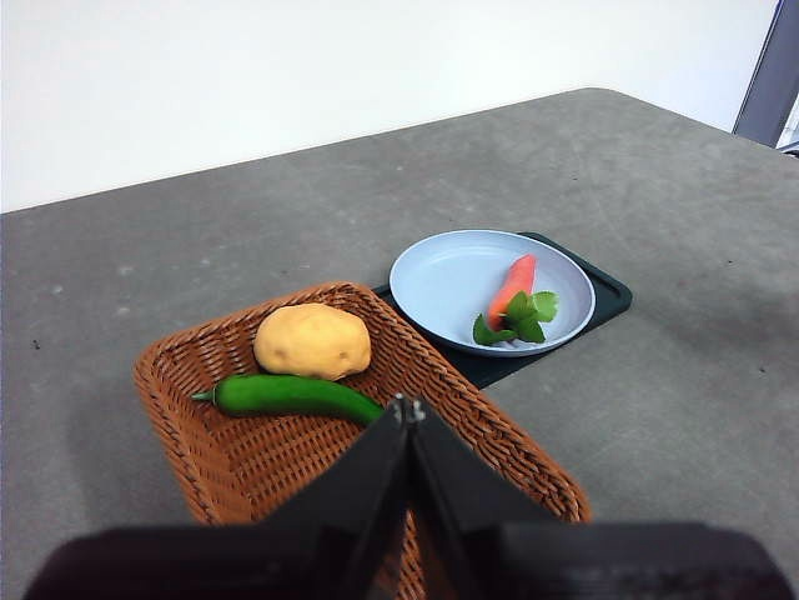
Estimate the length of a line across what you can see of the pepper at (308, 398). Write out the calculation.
True size ~ 13.3 cm
Edges: (205, 391), (377, 404)
Size in pixels = sqrt((377 - 205)**2 + (404 - 391)**2) = 172 px
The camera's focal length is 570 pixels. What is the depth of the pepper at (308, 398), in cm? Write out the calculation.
Distance = focal length * true size / size in pixels = 570 * 13.3 / 172 = 44.1 cm
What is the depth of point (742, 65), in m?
1.371
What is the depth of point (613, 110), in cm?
103.6
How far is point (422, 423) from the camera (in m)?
0.114
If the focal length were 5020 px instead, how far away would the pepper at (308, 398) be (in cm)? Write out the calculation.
Distance = focal length * true size / size in pixels = 5020 * 13.3 / 172 = 388.2 cm
